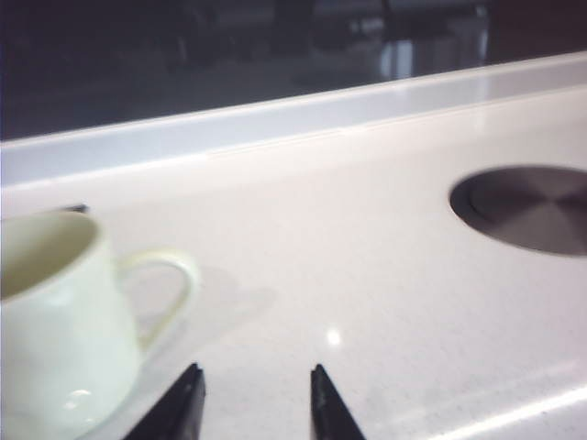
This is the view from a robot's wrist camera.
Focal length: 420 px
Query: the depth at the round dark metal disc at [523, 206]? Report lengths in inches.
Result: 14.8 inches
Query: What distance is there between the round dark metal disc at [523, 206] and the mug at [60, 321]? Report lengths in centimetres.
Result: 36.6 centimetres
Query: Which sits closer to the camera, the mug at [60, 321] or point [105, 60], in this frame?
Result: the mug at [60, 321]
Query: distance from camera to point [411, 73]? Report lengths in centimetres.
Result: 62.3 centimetres
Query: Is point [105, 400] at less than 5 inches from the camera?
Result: no
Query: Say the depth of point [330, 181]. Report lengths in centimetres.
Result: 45.8 centimetres
